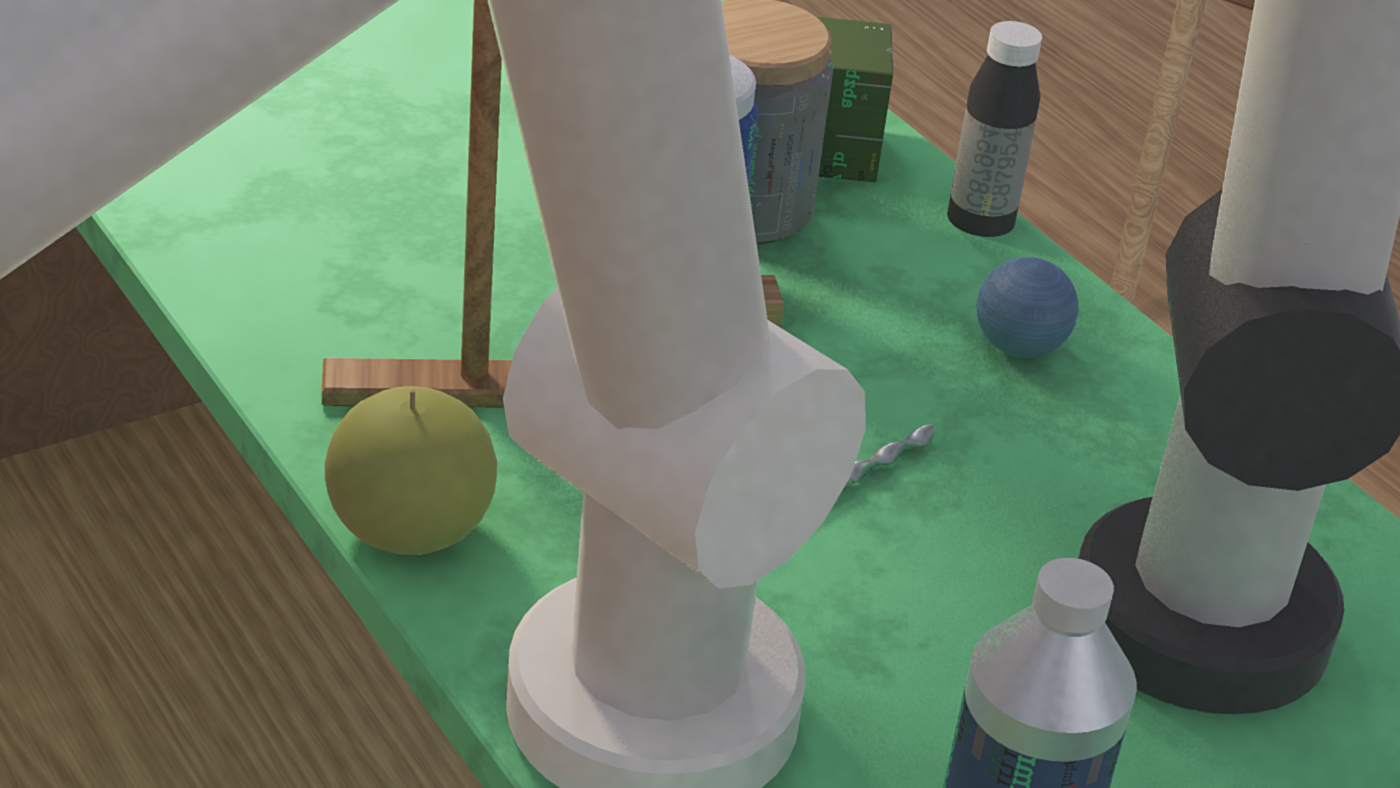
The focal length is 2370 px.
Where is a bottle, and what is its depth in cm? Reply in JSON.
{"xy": [997, 133], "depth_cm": 139.3}
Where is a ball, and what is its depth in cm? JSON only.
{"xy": [1027, 307], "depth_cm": 130.1}
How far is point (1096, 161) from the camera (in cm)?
293.1
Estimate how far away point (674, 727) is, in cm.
103.5
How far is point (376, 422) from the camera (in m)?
1.123
